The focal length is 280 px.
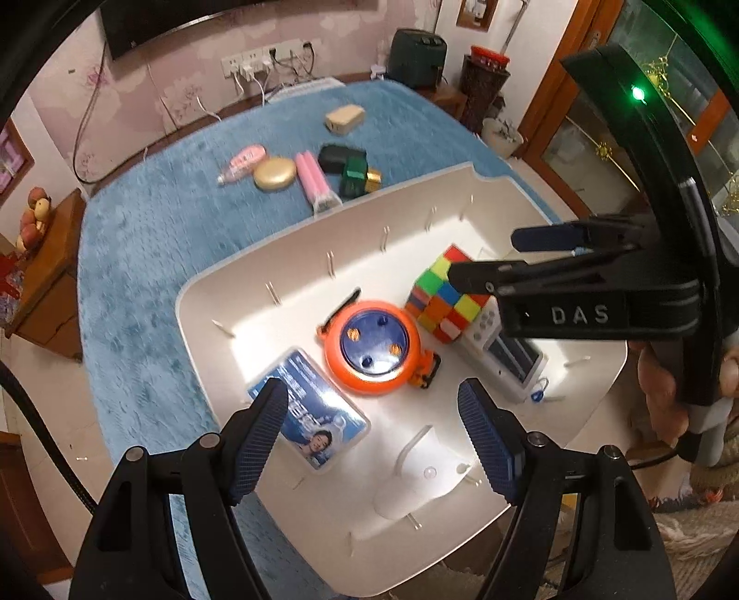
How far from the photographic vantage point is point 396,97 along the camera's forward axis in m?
0.419

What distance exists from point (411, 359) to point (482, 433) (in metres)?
0.132

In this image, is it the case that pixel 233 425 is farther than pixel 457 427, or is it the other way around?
pixel 457 427

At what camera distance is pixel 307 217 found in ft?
0.971

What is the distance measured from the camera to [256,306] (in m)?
0.237

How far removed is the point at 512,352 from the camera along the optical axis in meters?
0.234

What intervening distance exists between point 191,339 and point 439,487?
0.216 metres

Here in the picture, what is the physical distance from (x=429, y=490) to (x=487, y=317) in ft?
0.524

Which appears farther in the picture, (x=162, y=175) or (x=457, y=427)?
(x=162, y=175)

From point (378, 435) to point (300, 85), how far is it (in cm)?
123.8

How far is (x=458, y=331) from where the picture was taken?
0.733 feet

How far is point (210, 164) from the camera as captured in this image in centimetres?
31.9

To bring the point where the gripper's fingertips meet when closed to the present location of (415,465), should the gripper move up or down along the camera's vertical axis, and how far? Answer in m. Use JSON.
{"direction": "down", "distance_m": 0.089}

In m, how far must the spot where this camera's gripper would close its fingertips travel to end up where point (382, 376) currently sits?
0.080

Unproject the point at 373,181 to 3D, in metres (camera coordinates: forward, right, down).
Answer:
(0.295, 0.003, -0.142)

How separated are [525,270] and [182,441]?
287mm

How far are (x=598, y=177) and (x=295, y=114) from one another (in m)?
1.673

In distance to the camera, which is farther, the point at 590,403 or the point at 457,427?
the point at 457,427

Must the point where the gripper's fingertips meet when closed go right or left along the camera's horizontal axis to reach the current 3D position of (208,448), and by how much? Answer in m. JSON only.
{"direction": "left", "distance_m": 0.047}

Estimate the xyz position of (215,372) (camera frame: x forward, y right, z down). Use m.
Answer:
(0.172, -0.107, 0.044)

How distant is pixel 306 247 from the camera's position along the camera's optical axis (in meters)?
0.214

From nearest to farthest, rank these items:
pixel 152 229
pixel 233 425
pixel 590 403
pixel 233 425 → pixel 590 403 → pixel 152 229

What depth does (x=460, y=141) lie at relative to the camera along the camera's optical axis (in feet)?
1.257

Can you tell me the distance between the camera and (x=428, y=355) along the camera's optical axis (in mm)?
231

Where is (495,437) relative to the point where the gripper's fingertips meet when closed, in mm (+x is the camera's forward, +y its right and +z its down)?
(-56, 38, 4)

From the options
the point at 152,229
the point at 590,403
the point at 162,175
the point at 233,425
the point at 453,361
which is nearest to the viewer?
the point at 233,425

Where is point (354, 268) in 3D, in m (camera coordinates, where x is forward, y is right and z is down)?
(0.275, -0.015, -0.040)
